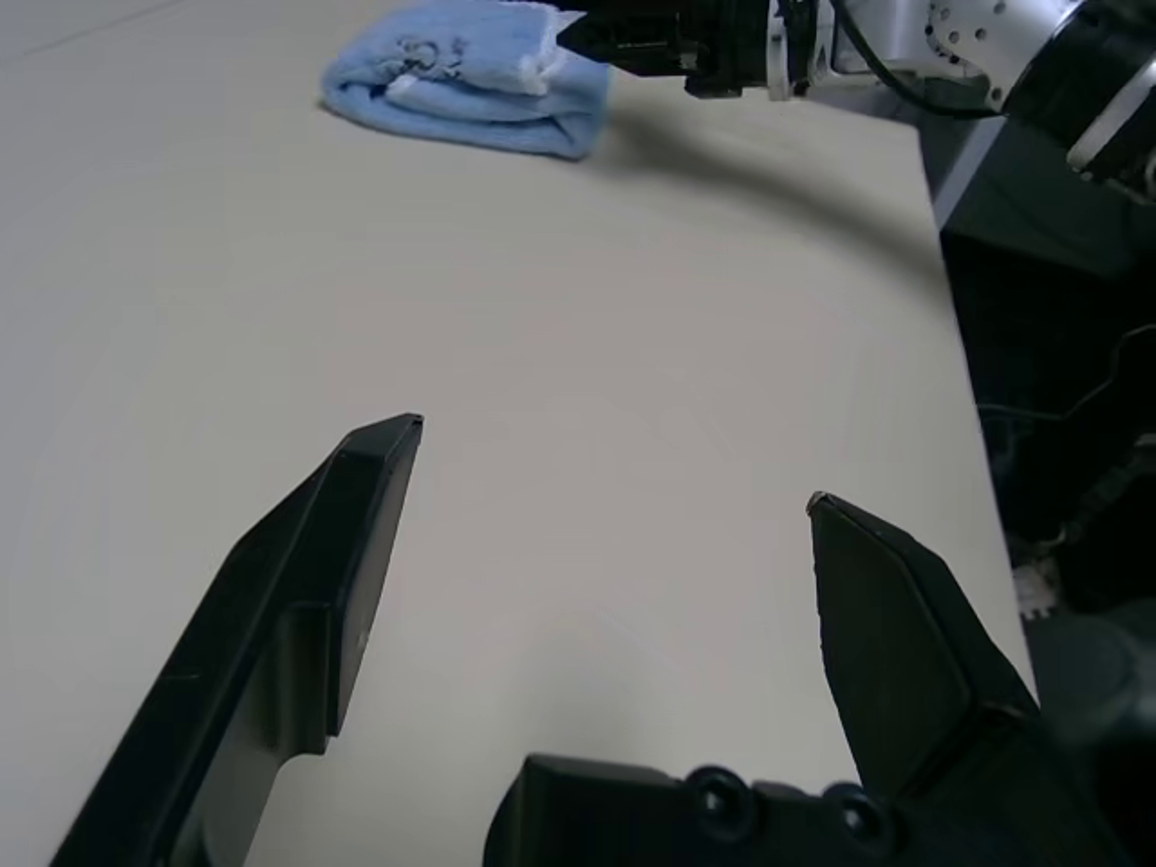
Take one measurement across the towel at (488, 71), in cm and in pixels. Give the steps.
True size ~ 17.4 cm
Opposite edges: (345, 50), (608, 90)
Size in the image = sqrt((608 - 345)**2 + (90 - 50)**2) = 266 px
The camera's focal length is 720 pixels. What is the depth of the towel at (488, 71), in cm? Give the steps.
Depth = focal length * true size / size in the image = 720 * 17.4 / 266 = 47.1 cm
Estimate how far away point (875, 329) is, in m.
0.362
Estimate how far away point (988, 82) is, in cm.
34.1
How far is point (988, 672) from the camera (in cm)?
8.4
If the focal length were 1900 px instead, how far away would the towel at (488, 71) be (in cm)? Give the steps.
Depth = focal length * true size / size in the image = 1900 * 17.4 / 266 = 124.3 cm
